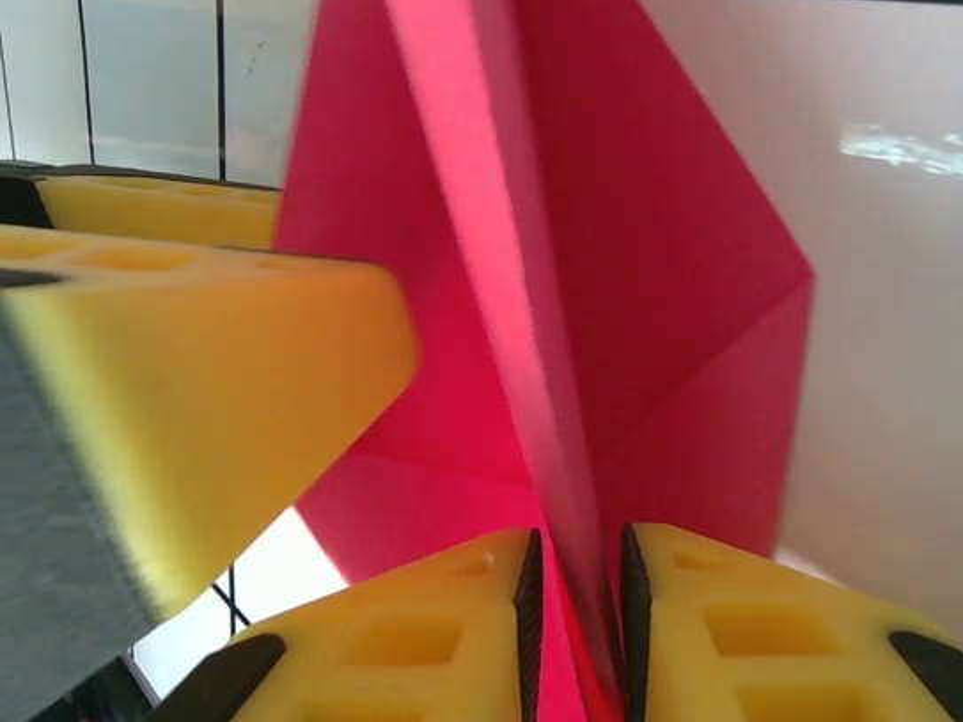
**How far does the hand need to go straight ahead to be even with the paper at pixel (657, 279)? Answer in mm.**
23 millimetres.

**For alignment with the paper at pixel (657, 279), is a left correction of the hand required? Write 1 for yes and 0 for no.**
0

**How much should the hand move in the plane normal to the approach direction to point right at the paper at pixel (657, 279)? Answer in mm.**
Right: 11 millimetres, up: 31 millimetres.

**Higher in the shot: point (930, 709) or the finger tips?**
The finger tips.

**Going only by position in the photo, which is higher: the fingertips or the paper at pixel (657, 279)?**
The paper at pixel (657, 279).

